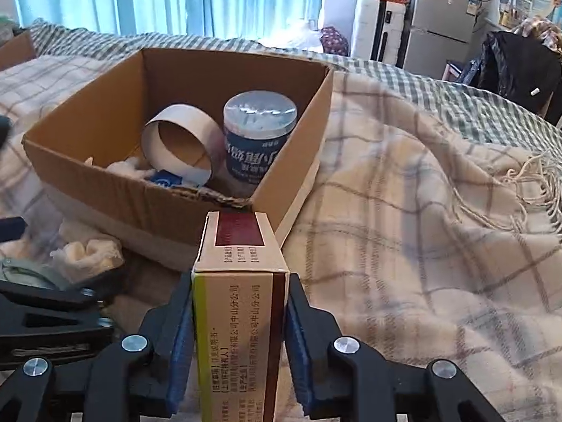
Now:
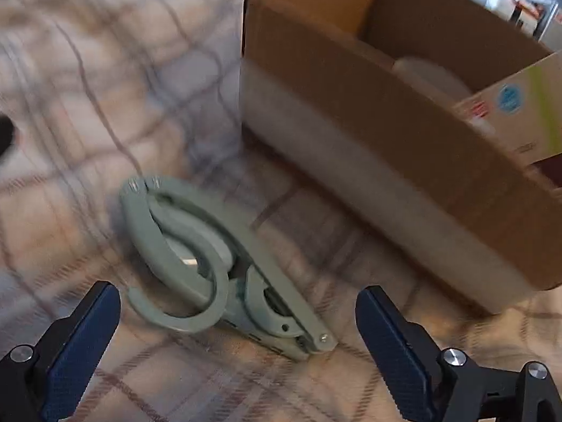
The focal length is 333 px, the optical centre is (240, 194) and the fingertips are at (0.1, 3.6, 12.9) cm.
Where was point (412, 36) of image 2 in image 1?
[181, 97]
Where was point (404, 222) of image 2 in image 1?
[139, 244]
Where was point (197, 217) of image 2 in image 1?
[34, 276]
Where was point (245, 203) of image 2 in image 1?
[66, 263]
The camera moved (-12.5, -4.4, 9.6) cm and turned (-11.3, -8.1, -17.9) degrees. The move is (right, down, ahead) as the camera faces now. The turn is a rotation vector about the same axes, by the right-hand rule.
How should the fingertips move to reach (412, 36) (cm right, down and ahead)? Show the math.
In image 1: (181, 97)
Lens distortion: too large to triangulate
Estimated depth ≈ 24.6 cm
Right of the camera ≈ 15.6 cm
Down from the camera ≈ -14.2 cm
From the fingertips = (right, down, depth) − fingertips = (15.6, -14.2, 24.6) − (0.1, 3.6, 12.9) = (15.5, -17.8, 11.7) cm
Is that point where the fingertips would close? no
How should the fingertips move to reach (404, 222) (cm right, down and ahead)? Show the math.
In image 1: (139, 244)
Lens distortion: too large to triangulate
Estimated depth ≈ 15.3 cm
Right of the camera ≈ 8.3 cm
Down from the camera ≈ 1.4 cm
From the fingertips = (right, down, depth) − fingertips = (8.3, 1.4, 15.3) − (0.1, 3.6, 12.9) = (8.2, -2.2, 2.4) cm
Is that point where the fingertips would close? no
